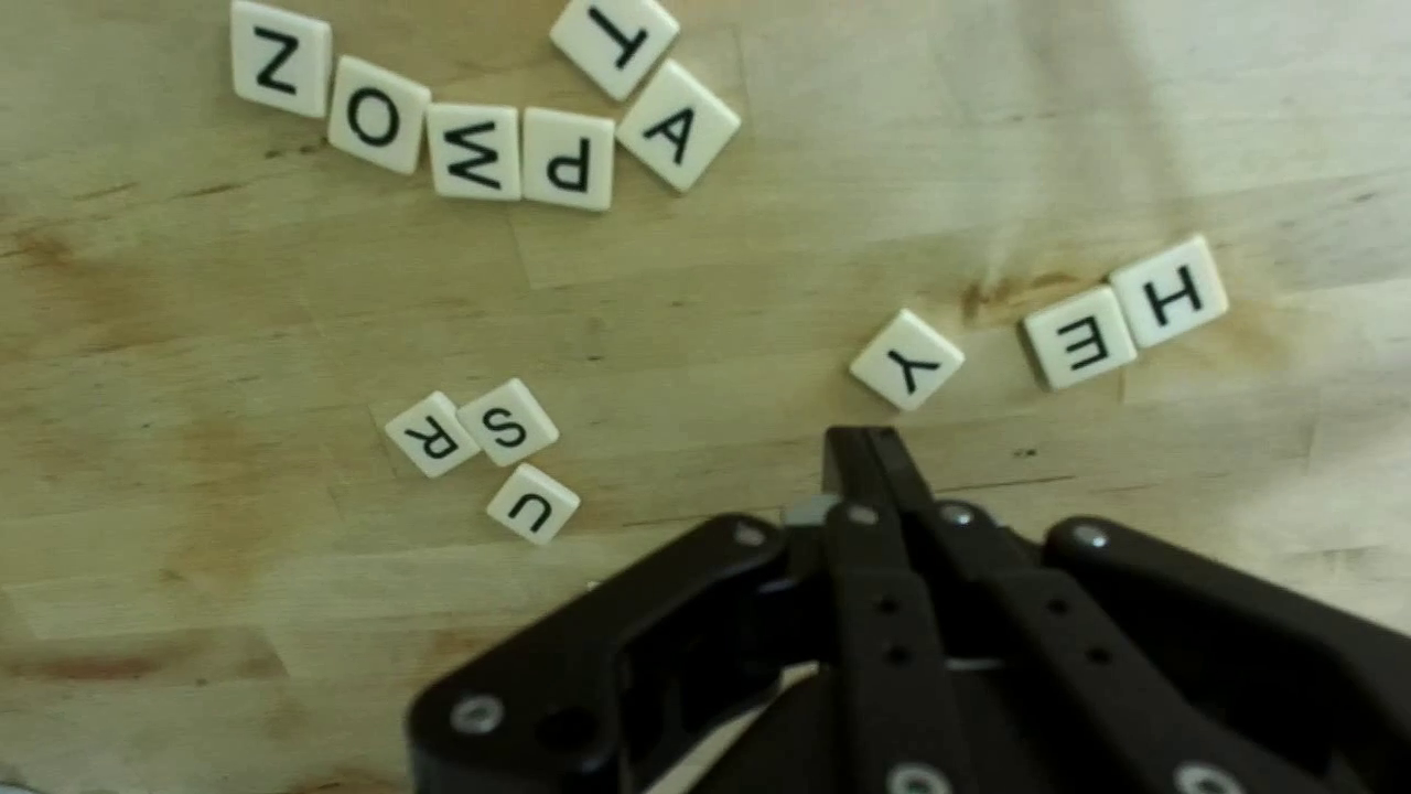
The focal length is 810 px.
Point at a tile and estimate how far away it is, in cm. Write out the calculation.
Location: (379, 100)
Edges: (333, 98), (422, 132)
Apparent span = √((422 − 333)² + (132 − 98)²) = 95 px
Actual span ≈ 1.9 cm
Distance = focal length × actual span / apparent span = 810 × 1.9 / 95 = 16.2 cm
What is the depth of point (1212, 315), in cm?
16.9
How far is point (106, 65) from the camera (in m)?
0.171
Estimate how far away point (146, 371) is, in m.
0.208
